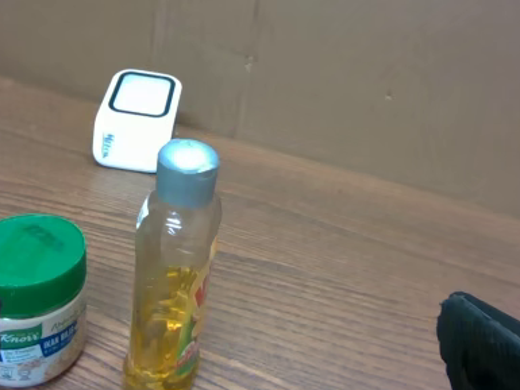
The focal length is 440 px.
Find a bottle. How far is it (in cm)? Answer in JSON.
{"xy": [181, 212], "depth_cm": 21.7}
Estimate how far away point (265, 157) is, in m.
0.62
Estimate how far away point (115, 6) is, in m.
0.65
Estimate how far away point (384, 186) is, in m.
0.59
